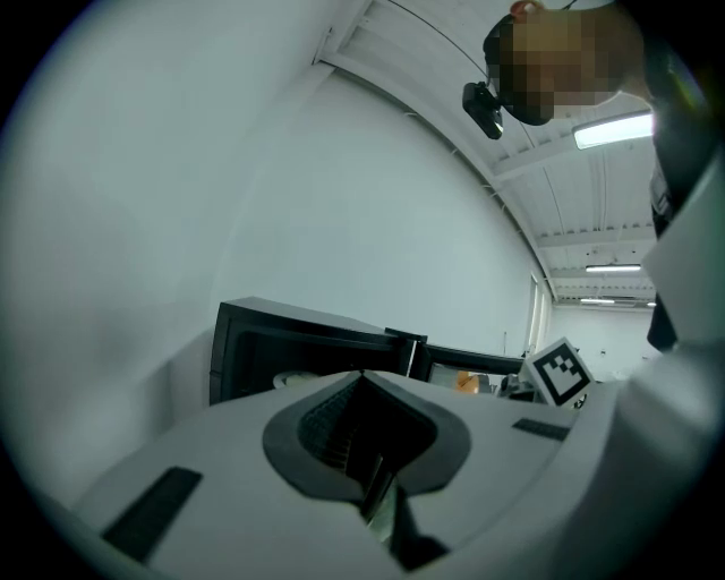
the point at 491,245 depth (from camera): 59.2 in
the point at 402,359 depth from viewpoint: 13.7 in
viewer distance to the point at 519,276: 75.1 in
